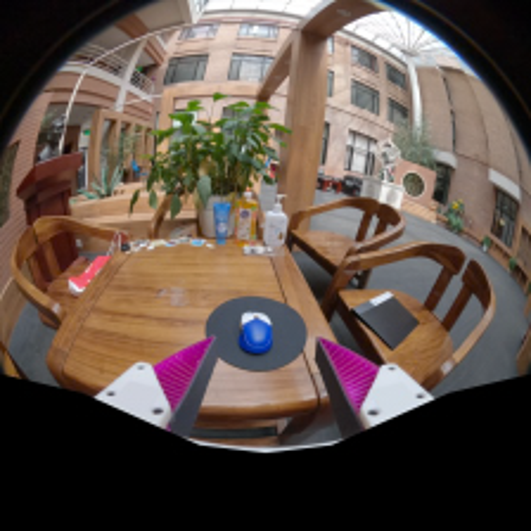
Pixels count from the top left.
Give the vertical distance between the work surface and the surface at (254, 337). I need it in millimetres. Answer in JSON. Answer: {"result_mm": 35}
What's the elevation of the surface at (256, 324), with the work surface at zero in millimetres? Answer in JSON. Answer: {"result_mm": 42}
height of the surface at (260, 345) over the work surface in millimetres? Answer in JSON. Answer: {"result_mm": 26}
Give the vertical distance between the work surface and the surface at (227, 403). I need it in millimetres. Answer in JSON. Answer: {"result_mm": 0}
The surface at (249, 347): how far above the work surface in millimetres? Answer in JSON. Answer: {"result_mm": 21}
